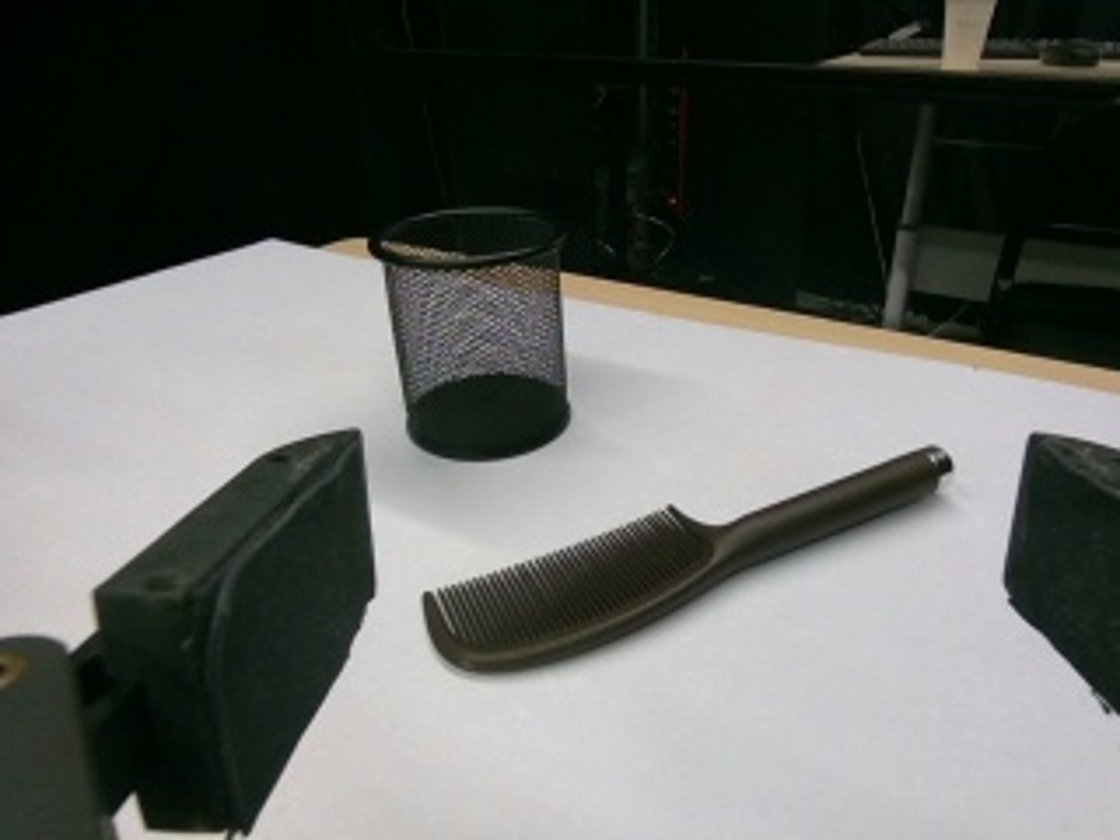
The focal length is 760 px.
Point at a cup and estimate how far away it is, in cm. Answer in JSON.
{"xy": [474, 330], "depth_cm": 32.8}
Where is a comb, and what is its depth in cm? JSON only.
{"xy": [670, 558], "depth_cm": 28.1}
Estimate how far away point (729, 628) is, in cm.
26.1
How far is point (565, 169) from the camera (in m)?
1.694
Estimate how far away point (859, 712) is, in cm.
23.0
